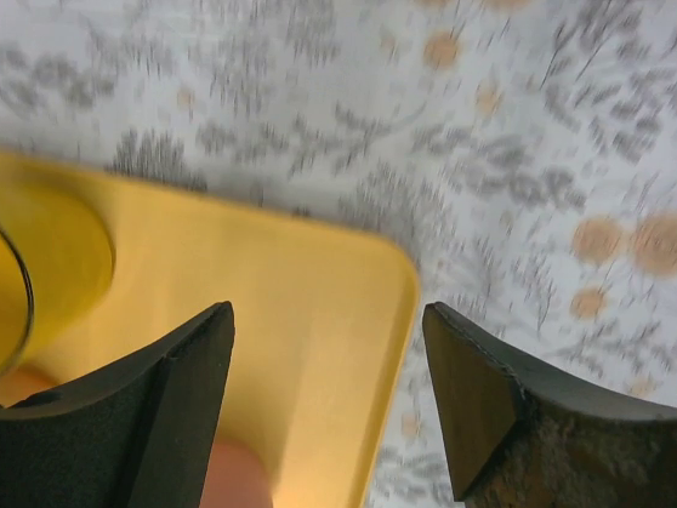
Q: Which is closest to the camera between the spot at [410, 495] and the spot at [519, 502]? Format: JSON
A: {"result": "spot at [519, 502]"}
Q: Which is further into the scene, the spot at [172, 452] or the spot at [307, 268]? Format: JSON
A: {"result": "spot at [307, 268]"}
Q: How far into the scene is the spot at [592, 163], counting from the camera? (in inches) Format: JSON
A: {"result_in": 10.8}
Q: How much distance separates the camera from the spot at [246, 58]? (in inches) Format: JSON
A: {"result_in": 10.3}
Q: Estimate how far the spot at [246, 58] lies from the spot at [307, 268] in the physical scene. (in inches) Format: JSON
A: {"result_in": 4.8}
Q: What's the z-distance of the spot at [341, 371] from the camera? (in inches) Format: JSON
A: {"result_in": 11.4}
